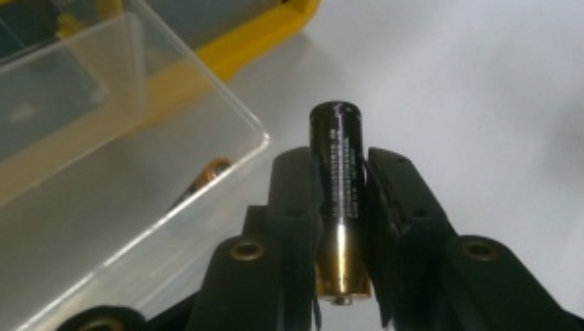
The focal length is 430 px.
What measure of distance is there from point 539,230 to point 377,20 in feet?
0.621

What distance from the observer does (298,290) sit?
0.244 ft

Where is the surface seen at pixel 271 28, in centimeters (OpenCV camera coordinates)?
(-1.3, -8.5, 26.3)

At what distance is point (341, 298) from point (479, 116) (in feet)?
0.843

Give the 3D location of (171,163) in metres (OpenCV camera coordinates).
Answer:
(-0.066, -0.001, 0.234)

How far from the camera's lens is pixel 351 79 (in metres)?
0.293

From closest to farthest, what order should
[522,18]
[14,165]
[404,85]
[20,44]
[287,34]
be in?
[14,165] → [20,44] → [287,34] → [404,85] → [522,18]

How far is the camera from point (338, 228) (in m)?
0.097

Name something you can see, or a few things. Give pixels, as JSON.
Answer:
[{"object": "pulled-out clear plastic drawer", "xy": [30, 167]}]

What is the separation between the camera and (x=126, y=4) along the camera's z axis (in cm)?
15.3

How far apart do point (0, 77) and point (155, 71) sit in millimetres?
55

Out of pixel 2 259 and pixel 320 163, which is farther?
pixel 2 259

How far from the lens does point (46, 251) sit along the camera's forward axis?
0.654ft

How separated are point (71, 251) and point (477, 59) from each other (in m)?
0.310

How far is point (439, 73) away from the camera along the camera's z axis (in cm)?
31.7

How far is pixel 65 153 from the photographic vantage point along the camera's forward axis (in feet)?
0.620

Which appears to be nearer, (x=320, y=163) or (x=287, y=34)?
(x=320, y=163)

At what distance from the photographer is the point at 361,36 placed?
1.030 ft
